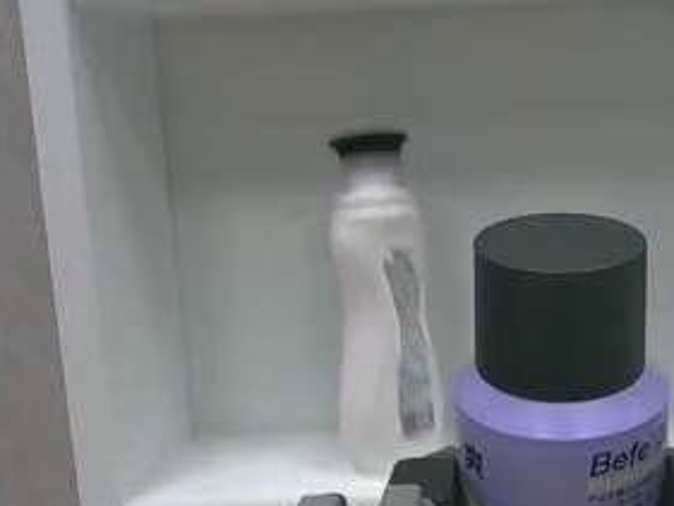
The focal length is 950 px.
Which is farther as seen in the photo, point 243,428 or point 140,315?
point 243,428

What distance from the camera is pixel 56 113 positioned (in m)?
0.383

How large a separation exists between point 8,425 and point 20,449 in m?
0.014

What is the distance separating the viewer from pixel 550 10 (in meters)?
0.433

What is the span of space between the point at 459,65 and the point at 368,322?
0.133 m

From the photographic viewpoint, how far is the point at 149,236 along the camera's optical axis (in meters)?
0.448

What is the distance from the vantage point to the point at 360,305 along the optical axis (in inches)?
15.78

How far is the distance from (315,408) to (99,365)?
12.1 cm

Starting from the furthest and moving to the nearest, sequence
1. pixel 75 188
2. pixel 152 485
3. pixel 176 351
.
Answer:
1. pixel 176 351
2. pixel 152 485
3. pixel 75 188

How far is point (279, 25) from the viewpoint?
18.04 inches

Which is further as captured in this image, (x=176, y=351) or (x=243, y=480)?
(x=176, y=351)

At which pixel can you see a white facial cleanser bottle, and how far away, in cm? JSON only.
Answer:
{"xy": [382, 305], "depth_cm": 40.1}

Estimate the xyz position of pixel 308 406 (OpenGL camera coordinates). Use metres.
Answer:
(-0.013, -0.076, -0.479)

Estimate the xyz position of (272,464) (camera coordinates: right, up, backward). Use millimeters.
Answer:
(-28, -95, -437)

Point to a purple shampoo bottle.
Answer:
(567, 420)

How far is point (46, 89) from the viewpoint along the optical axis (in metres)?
0.383

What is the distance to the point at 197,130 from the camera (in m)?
0.471

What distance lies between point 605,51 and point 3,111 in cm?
29.3

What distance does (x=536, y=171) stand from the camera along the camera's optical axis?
1.462 ft
